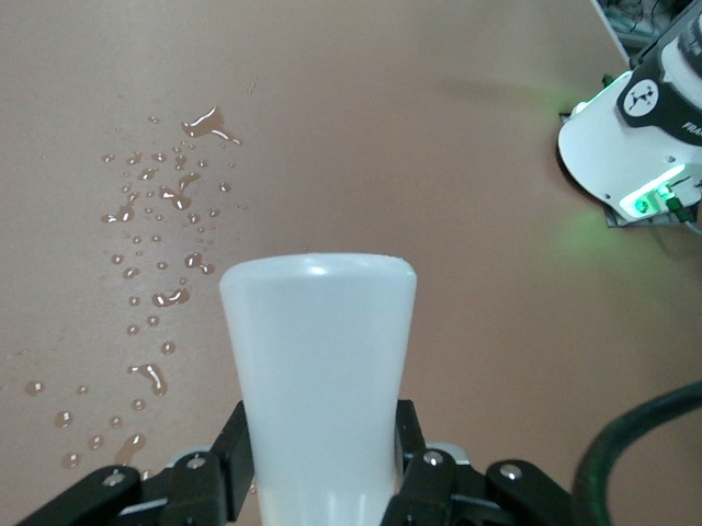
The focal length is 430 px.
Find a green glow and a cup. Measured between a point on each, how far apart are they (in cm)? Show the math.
Green glow: pixel (627, 203), depth ≈ 52.4 cm
Cup: pixel (318, 322), depth ≈ 12.8 cm
Difference in the image plane ≈ 36.4 cm
Depth difference = 52.4 − 12.8 = 39.6 cm
Total distance = √(difference in the image plane² + depth difference²) = √(36.4² + 39.6²) = 53.8 cm
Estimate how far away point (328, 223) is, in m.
0.427
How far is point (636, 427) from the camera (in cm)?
36.4
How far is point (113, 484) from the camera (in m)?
0.103
